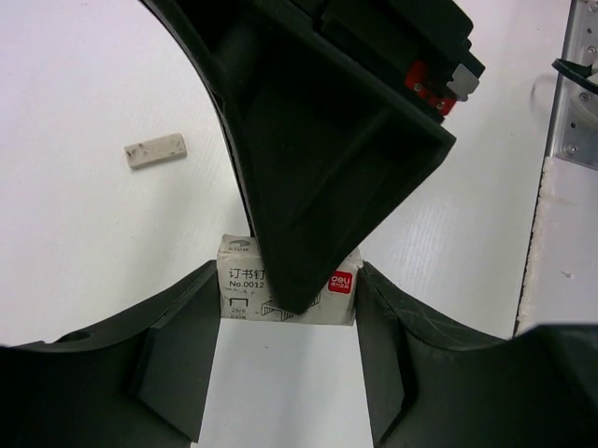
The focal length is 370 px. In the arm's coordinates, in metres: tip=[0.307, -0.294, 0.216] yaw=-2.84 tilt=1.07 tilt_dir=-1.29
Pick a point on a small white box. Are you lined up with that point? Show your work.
Small white box: at (246, 299)
Going straight down, the gripper lands at: (285, 269)
Offset right in the image ≈ -0.015 m
Offset up in the image ≈ -0.011 m
Image right, in the arm's axes = (cos(yaw), sin(yaw)) = (cos(-2.84), sin(-2.84)) = (-0.955, -0.297)
Image up, in the arm's axes = (-sin(yaw), cos(yaw)) = (0.297, -0.955)
Move = offset right × image right + offset up × image up = -0.015 × (-0.955, -0.297) + (-0.011) × (0.297, -0.955) = (0.011, 0.015) m
New position = tip + move = (0.307, -0.294) + (0.011, 0.015) = (0.318, -0.279) m
Length of the move = √(0.011² + 0.015²) = 0.019 m
Lined up (within 0.02 m)? 0.019 < 0.02, so yes
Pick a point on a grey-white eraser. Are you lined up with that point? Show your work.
Grey-white eraser: at (164, 148)
Going straight down, the gripper lands at: (285, 269)
Offset right in the image ≈ -0.113 m
Offset up in the image ≈ 0.128 m
Image right, in the arm's axes = (cos(yaw), sin(yaw)) = (cos(-2.84), sin(-2.84)) = (-0.955, -0.297)
Image up, in the arm's axes = (-sin(yaw), cos(yaw)) = (0.297, -0.955)
Move = offset right × image right + offset up × image up = -0.113 × (-0.955, -0.297) + 0.128 × (0.297, -0.955) = (0.146, -0.089) m
New position = tip + move = (0.307, -0.294) + (0.146, -0.089) = (0.453, -0.383) m
Length of the move = √(0.146² + (-0.089)²) = 0.171 m
Lined up (within 0.02 m)? 0.171 ≥ 0.02, so no
